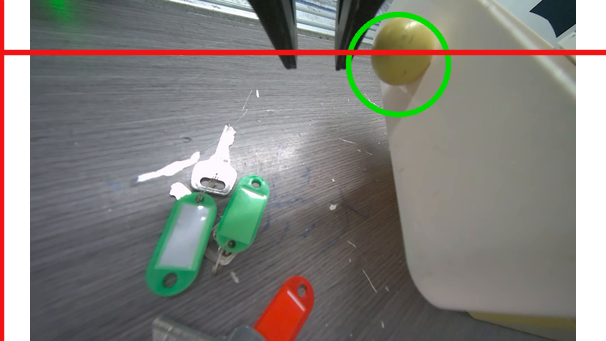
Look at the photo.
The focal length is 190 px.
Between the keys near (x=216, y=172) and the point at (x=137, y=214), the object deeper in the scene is the keys near (x=216, y=172).
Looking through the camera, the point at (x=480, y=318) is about 17 cm away.
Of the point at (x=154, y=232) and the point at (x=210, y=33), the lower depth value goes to the point at (x=154, y=232).
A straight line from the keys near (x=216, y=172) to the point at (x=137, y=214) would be 4 cm long.
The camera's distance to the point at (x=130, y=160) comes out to 11 cm.
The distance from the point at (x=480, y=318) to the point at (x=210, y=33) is 35 cm.
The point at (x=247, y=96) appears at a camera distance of 17 cm.
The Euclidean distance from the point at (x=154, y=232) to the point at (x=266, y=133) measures 9 cm.
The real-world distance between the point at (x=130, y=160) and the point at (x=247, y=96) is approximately 9 cm.
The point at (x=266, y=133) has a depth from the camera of 16 cm.
